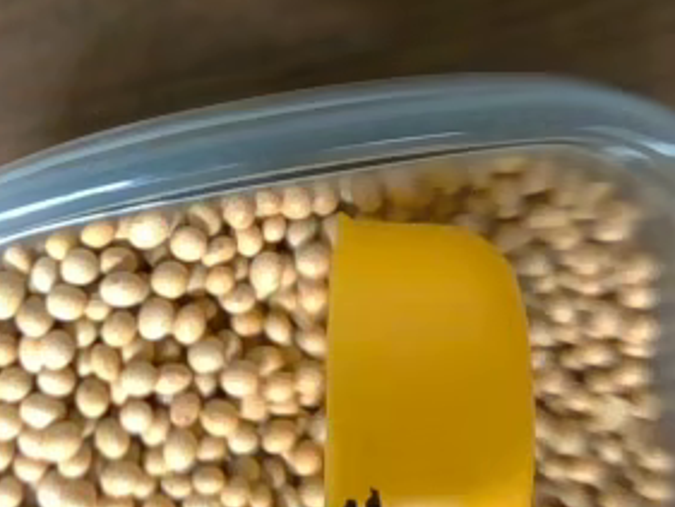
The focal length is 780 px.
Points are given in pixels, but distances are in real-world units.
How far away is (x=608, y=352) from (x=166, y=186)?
85 mm

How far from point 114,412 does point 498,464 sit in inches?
2.86

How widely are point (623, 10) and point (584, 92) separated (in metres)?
0.076

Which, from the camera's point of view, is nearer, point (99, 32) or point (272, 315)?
point (272, 315)

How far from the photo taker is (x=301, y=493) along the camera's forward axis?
14.8 centimetres

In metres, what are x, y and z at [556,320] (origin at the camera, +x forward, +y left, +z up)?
(0.144, -0.040, -0.013)

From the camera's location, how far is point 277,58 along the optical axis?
0.616 feet

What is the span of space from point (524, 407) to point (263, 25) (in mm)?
113

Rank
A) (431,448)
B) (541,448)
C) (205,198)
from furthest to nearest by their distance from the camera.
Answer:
(541,448)
(205,198)
(431,448)

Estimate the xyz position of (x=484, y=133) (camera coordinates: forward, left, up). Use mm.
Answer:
(124, -23, 18)

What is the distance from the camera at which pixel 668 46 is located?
7.40 inches

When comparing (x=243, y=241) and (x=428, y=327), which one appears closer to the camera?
(x=428, y=327)

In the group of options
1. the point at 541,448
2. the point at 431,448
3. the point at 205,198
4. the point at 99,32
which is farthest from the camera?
the point at 99,32

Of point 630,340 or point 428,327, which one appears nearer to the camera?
point 428,327

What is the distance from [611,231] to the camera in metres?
0.138

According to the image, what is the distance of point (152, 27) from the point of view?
186mm

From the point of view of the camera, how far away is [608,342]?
145mm

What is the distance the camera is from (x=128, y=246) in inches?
5.47

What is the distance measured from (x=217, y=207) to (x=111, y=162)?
0.021 m

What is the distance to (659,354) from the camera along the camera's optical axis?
144 millimetres

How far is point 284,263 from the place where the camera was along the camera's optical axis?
14.2cm

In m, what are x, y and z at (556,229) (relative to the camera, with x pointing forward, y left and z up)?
(0.138, -0.038, 0.004)

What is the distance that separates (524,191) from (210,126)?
0.054m
